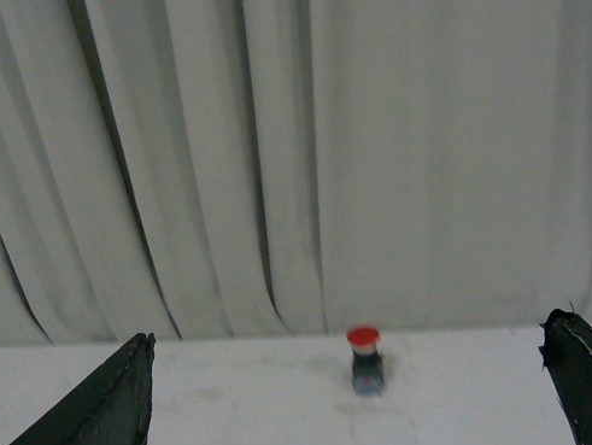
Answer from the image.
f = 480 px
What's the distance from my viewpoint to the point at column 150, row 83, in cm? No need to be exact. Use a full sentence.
Along the camera's viewing axis, the point at column 150, row 83 is 57 centimetres out.
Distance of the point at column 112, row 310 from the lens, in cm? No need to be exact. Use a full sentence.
The distance from the camera to the point at column 112, row 310 is 70 centimetres.
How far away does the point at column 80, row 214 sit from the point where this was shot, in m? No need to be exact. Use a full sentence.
Along the camera's viewing axis, the point at column 80, row 214 is 0.63 metres out.
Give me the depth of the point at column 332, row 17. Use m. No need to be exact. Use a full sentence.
From where the picture was taken, the point at column 332, row 17 is about 0.51 metres away.
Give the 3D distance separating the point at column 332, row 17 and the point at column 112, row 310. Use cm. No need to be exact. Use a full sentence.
The 3D distance between the point at column 332, row 17 and the point at column 112, row 310 comes to 50 centimetres.
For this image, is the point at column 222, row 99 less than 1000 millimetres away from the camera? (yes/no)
Yes
